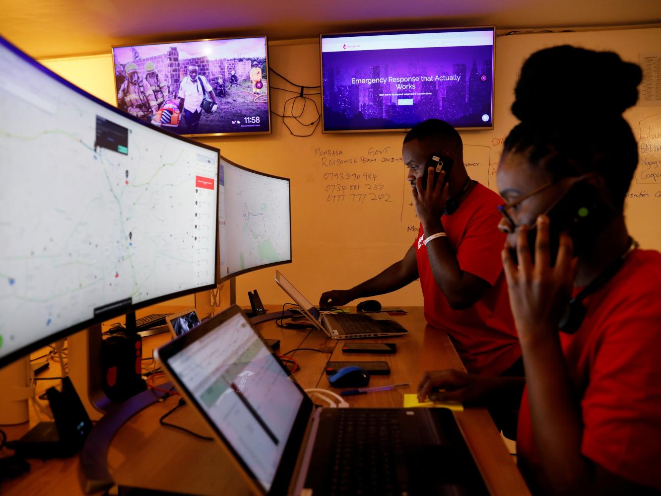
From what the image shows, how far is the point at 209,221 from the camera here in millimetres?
1128

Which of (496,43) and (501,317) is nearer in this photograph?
(501,317)

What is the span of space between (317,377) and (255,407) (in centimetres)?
42

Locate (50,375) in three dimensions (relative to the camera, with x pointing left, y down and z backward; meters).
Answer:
(0.67, 0.30, -1.02)

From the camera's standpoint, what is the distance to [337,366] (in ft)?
3.50

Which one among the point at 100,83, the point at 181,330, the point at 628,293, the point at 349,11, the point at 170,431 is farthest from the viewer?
the point at 100,83

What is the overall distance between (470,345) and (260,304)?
2.69ft

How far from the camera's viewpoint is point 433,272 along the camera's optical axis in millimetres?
1424

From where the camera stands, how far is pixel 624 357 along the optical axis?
556mm

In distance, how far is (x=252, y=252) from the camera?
1602mm

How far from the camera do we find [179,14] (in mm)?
2552

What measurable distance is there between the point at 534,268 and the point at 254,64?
8.48 feet

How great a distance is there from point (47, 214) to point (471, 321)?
50.5 inches

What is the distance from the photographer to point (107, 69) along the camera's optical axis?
10.1 feet

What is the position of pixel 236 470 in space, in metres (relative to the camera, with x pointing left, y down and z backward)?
(0.13, 0.31, -0.61)

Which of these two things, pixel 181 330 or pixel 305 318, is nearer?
pixel 181 330

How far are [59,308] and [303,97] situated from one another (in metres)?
2.58

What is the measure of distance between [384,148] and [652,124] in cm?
170

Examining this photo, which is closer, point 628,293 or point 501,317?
point 628,293

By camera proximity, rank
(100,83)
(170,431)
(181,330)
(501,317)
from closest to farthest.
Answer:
(170,431), (181,330), (501,317), (100,83)

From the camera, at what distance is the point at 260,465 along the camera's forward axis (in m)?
0.53

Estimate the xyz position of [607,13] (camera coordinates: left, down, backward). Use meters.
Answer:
(-1.66, -1.41, -2.62)

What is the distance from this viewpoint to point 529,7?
2548 mm
